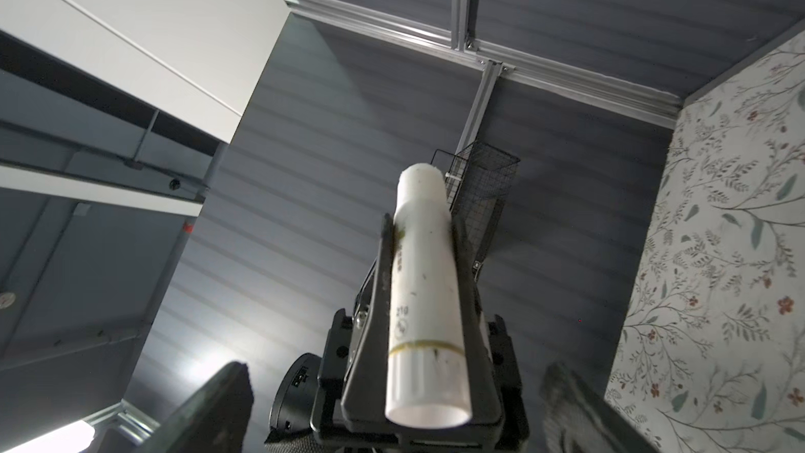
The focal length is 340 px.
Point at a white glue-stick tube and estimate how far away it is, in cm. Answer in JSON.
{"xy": [429, 400], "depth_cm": 9.2}
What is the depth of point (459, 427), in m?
0.143
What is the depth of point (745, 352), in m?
0.361
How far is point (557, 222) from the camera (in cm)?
72.9
